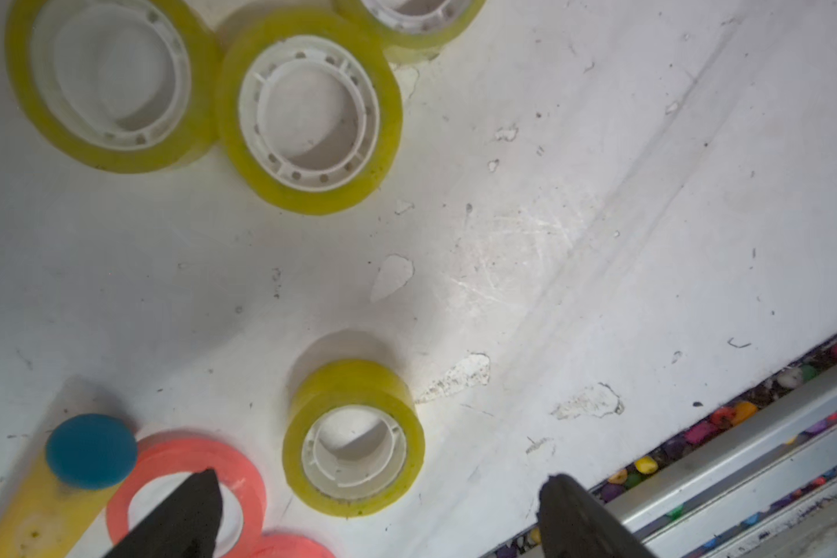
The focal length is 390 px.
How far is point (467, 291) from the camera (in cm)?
13.9
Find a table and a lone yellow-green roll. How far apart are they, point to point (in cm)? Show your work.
Table: at (621, 173), depth ≈ 13.4 cm
Lone yellow-green roll: at (355, 382), depth ≈ 12.8 cm
Gap in the image plane ≈ 11.2 cm
Depth gap = 13.4 - 12.8 = 0.6 cm
Total distance = sqrt(gap in the image plane^2 + depth gap^2) = sqrt(11.2^2 + 0.6^2) = 11.2 cm
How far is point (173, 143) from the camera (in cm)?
10.1
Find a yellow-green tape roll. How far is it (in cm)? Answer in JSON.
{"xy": [353, 437], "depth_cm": 15.0}
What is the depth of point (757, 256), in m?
0.149
